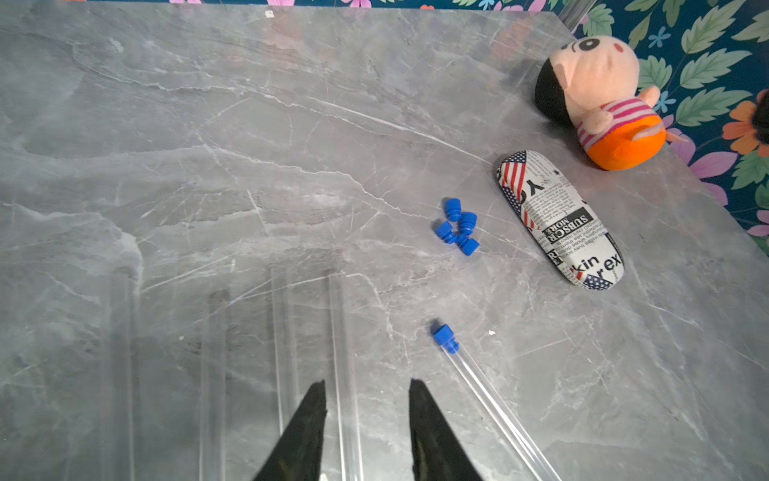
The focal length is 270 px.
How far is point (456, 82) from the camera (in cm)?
39.0
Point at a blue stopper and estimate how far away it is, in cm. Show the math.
Pixel: (444, 334)
Opposite edges: (438, 329), (457, 351)
Apparent span = sqrt((457 - 438)**2 + (351 - 329)**2) = 29 px
Actual span ~ 2.3 cm
Distance = focal length * actual span / apparent span = 270 * 2.3 / 29 = 21.4 cm
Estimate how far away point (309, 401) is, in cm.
8.2
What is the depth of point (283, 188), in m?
0.266
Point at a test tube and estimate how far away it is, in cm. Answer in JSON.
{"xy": [471, 373], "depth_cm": 22.8}
